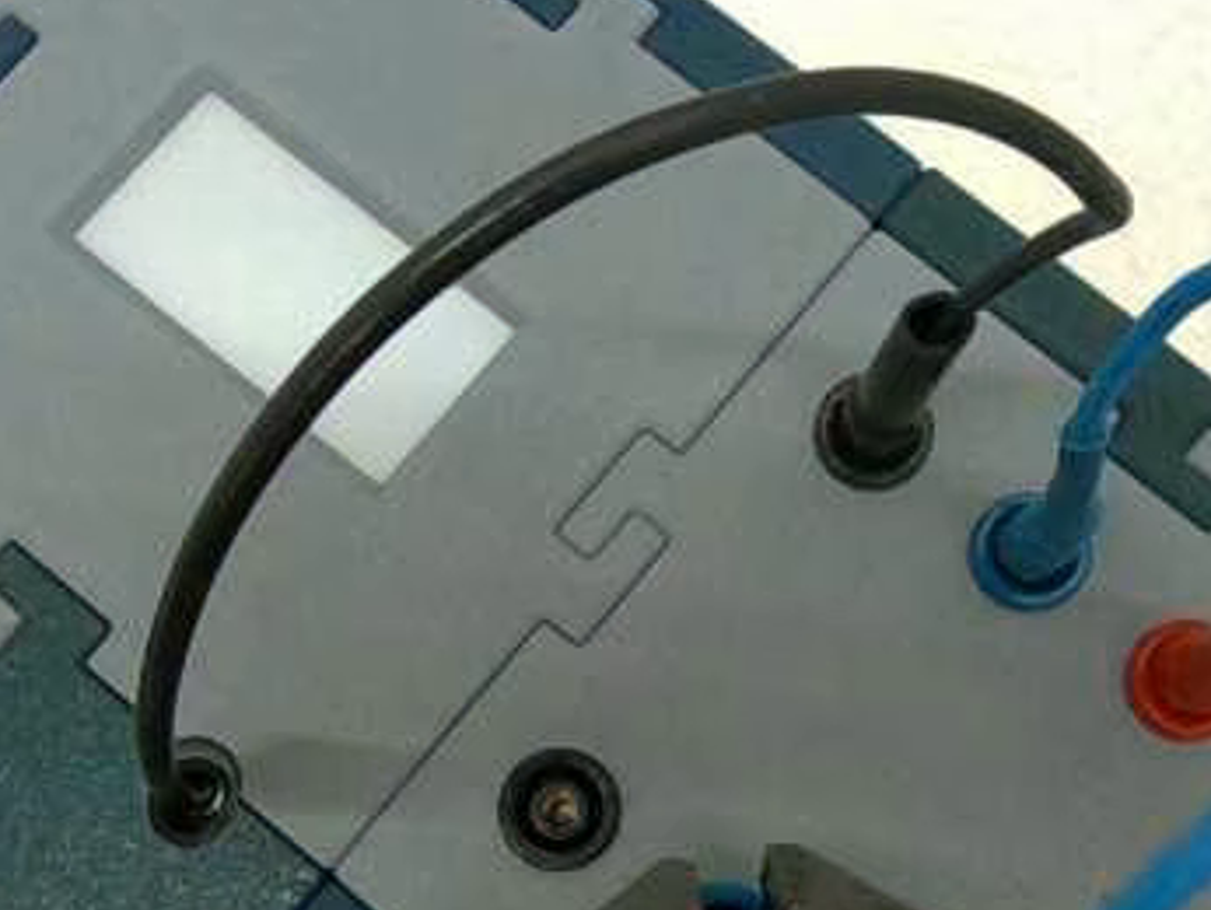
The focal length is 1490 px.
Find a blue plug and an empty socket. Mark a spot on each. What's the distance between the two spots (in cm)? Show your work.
Blue plug: pixel (1030, 533), depth ≈ 15.9 cm
Empty socket: pixel (565, 810), depth ≈ 16.5 cm
Difference in the image plane ≈ 5.8 cm
Depth difference = 16.5 − 15.9 = 0.6 cm
Straight-line distance = √(difference in the image plane² + depth difference²) = √(5.8² + 0.6²) = 5.8 cm
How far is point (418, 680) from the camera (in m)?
0.168
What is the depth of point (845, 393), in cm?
17.0
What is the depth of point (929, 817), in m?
0.166
